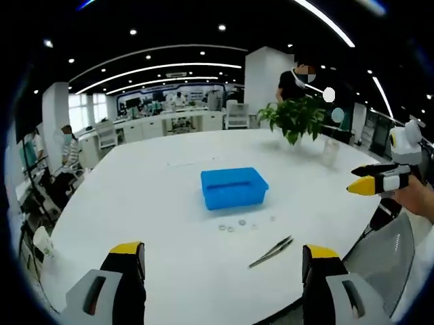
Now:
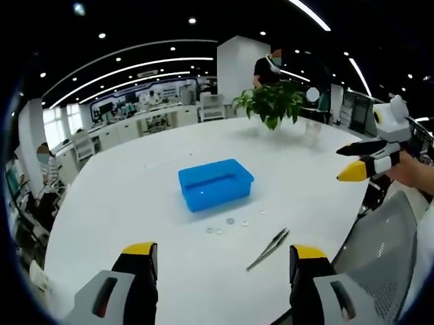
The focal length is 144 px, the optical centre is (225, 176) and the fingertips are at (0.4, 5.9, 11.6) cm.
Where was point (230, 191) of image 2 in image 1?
[245, 196]
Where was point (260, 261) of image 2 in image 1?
[262, 261]
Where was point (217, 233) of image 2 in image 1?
[228, 232]
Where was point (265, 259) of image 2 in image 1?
[267, 260]
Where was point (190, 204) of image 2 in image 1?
[208, 203]
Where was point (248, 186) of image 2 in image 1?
[262, 193]
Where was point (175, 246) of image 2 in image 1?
[187, 240]
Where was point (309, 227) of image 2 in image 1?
[314, 238]
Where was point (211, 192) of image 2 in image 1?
[229, 195]
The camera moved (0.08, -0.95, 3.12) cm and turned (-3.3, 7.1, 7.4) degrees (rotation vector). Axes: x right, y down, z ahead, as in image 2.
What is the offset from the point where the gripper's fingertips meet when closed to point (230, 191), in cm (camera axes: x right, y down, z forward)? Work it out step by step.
Match in image 1: (245, 196)
Lens distortion: small
Corrected for the turn = (245, 196) rotated by (3.3, -7.1, -7.4) degrees = (229, 186)
Parallax in y = 186 - 191 = -5 px, too small to triangulate
Estimated depth: about 32.7 cm
Right of the camera = (x - centre x) * depth / focal length = (230 - 225) * 32.7 / 144 = 1.1 cm
Down from the camera = (y - centre y) * depth / focal length = (191 - 176) * 32.7 / 144 = 3.4 cm
Offset = (right, down, depth) - fingertips = (1.1, 3.4, 32.7) - (0.4, 5.9, 11.6) = (0.7, -2.5, 21.1) cm
Between the fingers? no
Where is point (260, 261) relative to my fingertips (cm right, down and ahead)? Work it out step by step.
Match in image 1: (262, 261)
Lens distortion: noticeable, but triangulation still works here
Corrected for the turn = (262, 261) rotated by (3.3, -7.1, -7.4) degrees = (252, 244)
Parallax in y = 244 - 261 = -17 px
Pixels from centre = 244 - 176 = 68 px
Depth = (focal length * move down - pixels from centre * move ahead) / parallax = (144 * (-0.95) - 68 * 3.12) / (-17) = (-136.8 - 212.16) / (-17) = -348.96 / (-17) = 20.5 cm
Right of the camera: about 5.9 cm
Down from the camera: about 14.3 cm
Offset = (right, down, depth) - fingertips = (5.9, 14.3, 20.5) - (0.4, 5.9, 11.6) = (5.5, 8.4, 8.9) cm
Between the fingers? no
